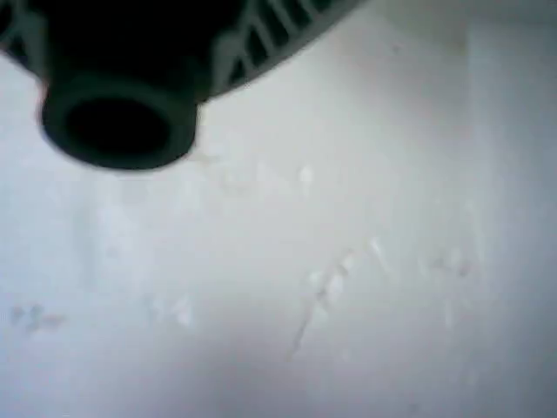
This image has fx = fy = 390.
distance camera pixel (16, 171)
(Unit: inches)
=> 7.9 inches
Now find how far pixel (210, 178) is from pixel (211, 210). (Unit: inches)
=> 0.7 inches
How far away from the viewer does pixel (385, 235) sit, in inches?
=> 8.7 inches
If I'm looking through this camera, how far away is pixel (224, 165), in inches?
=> 8.1 inches
